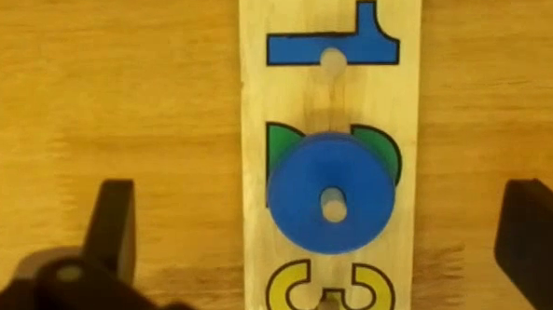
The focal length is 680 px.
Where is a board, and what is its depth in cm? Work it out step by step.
Position in the image: (328, 21)
Endpoints: (242, 165), (416, 165)
Size in pixels = 416 − 242 = 174 px
Physical size ≈ 5.5 cm
Distance = focal length × physical size ÷ size in pixels = 680 × 5.5 ÷ 174 = 21.5 cm
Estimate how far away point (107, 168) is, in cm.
23.4
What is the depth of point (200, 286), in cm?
24.0
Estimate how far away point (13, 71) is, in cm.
23.1
